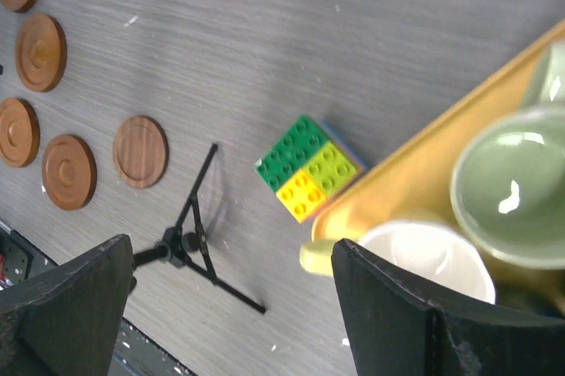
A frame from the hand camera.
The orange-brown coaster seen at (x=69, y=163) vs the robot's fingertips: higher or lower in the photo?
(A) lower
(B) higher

B

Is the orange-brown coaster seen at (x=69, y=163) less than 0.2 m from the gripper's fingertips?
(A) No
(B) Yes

A

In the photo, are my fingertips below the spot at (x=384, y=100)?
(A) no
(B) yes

B

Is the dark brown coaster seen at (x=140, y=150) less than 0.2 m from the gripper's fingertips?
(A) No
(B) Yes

A

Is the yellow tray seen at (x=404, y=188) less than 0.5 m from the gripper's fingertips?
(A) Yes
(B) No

A

